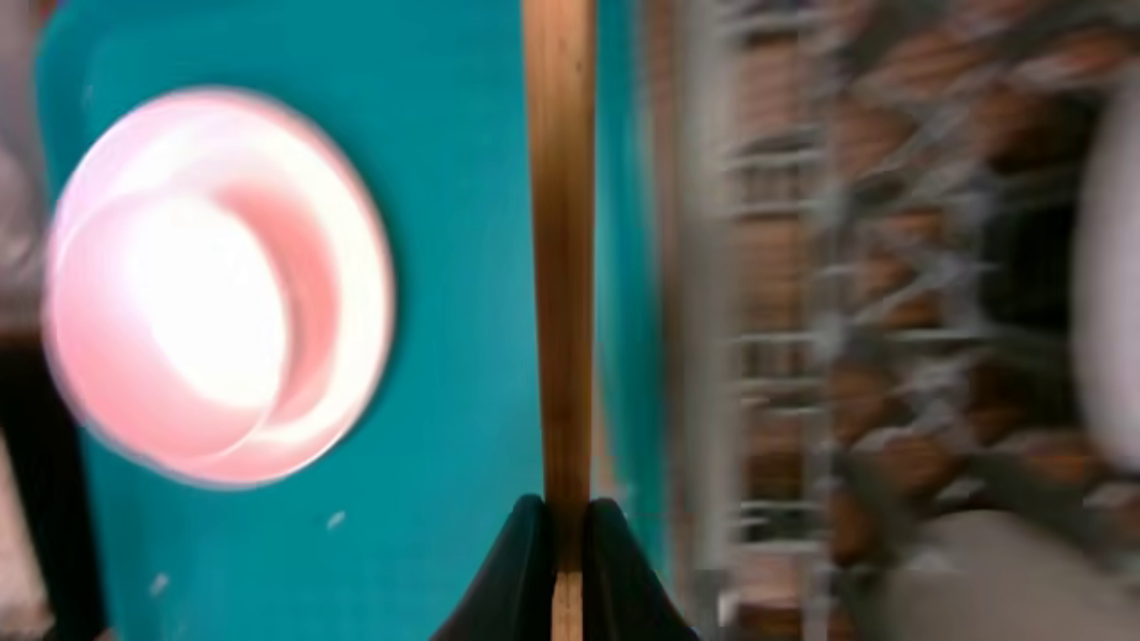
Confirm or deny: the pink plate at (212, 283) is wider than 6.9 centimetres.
yes
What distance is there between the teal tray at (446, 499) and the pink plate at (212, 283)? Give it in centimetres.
~15.3 centimetres
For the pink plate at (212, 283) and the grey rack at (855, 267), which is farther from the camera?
The pink plate is further away.
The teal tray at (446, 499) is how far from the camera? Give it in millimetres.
The teal tray at (446, 499) sits about 284 millimetres away.
